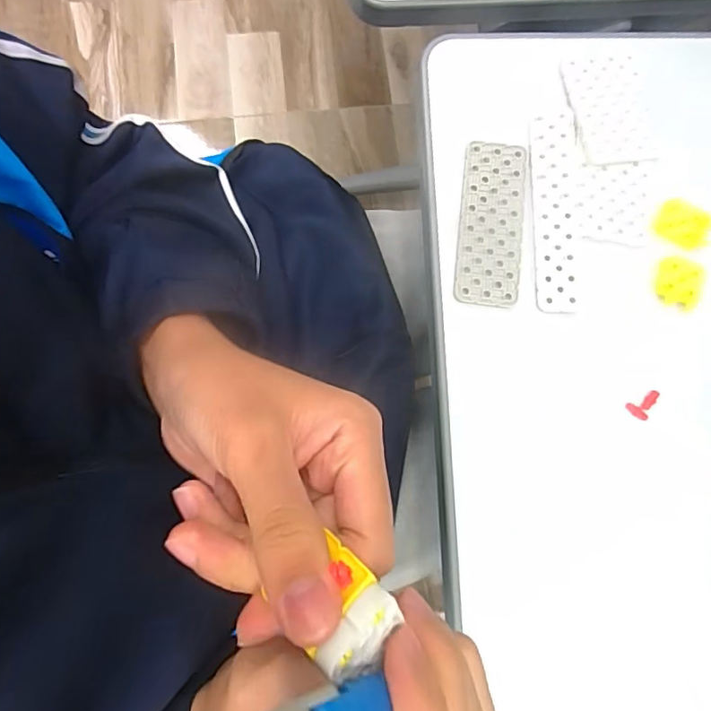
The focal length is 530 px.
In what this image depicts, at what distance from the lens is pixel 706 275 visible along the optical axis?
1.041 ft

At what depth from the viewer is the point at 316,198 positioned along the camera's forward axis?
0.43 metres

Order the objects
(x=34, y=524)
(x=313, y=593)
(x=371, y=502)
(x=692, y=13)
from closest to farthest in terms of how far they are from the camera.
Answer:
(x=313, y=593) → (x=371, y=502) → (x=34, y=524) → (x=692, y=13)

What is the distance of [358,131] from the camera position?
93.4 centimetres

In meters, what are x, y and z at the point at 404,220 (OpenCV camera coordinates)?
(0.045, -0.126, 0.472)

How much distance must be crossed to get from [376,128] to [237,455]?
884mm

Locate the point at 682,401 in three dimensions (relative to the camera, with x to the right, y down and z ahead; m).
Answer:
(0.187, 0.023, 0.317)

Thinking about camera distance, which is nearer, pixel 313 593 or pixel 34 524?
pixel 313 593

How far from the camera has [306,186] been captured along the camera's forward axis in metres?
0.44

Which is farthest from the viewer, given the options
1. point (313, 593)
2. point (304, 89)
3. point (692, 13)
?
point (304, 89)

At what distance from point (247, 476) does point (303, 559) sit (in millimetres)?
30

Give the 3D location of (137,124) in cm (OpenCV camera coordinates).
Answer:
(-15.8, -16.8, 35.8)

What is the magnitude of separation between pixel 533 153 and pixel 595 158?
0.121ft

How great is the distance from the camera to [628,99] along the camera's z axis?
312 mm

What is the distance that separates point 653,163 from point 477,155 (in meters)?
0.11

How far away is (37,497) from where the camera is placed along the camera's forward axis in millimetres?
230

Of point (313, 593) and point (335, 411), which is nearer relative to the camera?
point (313, 593)

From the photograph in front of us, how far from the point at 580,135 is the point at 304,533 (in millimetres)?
282

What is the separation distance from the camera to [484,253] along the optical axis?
1.016 ft

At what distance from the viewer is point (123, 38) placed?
0.90 meters

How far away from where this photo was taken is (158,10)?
2.956ft

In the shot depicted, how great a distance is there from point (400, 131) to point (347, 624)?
3.079ft

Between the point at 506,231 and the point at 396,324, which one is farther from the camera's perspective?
the point at 396,324
